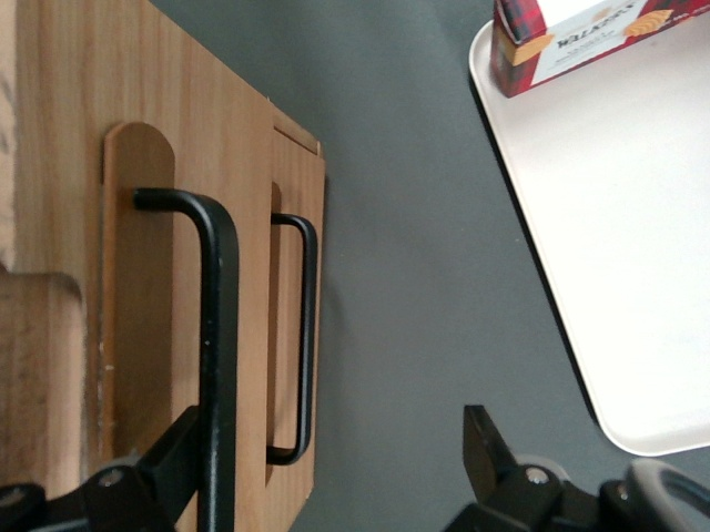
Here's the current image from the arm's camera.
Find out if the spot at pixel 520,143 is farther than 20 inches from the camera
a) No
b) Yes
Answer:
a
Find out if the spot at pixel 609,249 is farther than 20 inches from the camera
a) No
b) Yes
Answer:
a
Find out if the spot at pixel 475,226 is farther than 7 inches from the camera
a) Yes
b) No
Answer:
a
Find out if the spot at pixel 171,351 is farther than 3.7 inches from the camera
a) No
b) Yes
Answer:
b
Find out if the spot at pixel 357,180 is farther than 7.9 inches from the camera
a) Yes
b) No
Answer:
a
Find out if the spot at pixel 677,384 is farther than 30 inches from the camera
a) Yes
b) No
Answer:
b
